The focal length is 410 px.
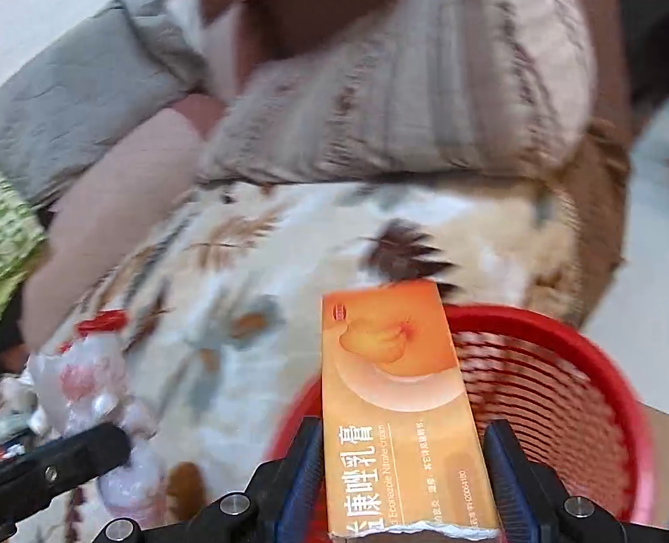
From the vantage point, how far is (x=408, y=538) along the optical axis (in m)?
0.095

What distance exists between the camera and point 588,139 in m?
0.349

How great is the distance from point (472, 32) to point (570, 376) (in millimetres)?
298

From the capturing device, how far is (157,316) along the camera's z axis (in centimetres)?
47.3

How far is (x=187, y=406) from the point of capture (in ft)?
1.033

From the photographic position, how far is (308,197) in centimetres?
50.5

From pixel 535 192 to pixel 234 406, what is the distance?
1.033 feet

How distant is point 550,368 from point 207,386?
0.867ft

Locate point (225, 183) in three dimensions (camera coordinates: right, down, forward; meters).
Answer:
(-0.207, -0.166, 0.731)

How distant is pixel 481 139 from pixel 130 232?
74.7cm

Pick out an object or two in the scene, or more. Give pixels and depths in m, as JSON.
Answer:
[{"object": "basket", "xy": [575, 395], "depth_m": 0.184}, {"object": "orange box", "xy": [403, 414], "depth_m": 0.112}]

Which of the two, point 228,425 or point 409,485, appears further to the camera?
point 228,425

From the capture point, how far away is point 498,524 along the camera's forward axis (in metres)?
0.084

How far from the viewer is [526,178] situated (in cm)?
32.6

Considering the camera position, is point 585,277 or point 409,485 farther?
point 585,277

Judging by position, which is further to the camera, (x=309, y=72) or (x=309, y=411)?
(x=309, y=72)

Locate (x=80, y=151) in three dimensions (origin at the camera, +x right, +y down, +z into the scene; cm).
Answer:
(-61.5, -30.0, 80.1)

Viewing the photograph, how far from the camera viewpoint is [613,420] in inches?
5.99
